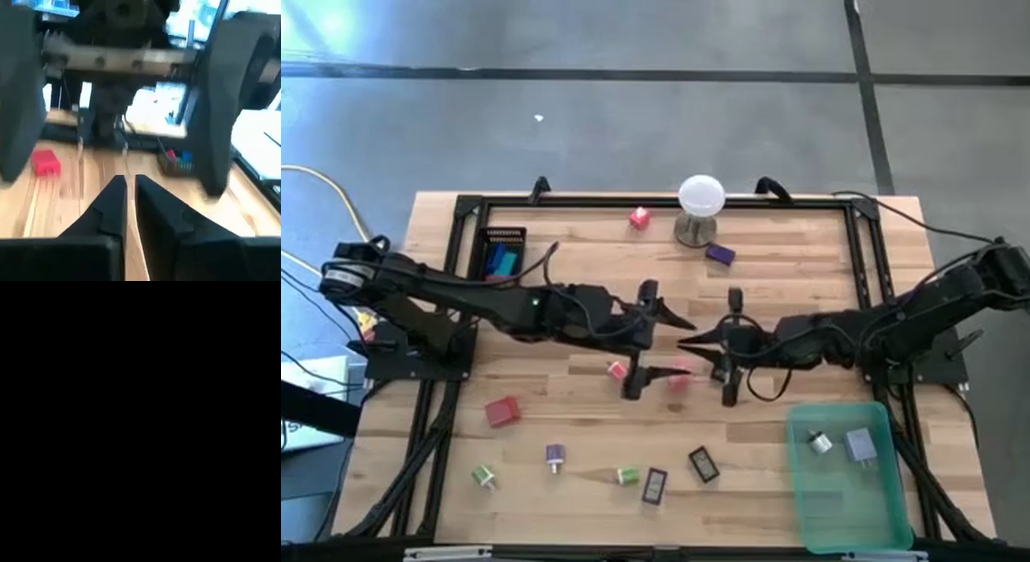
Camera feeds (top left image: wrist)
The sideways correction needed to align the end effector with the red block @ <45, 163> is 13.6 centimeters to the left.
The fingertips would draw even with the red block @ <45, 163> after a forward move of 33.8 centimeters.
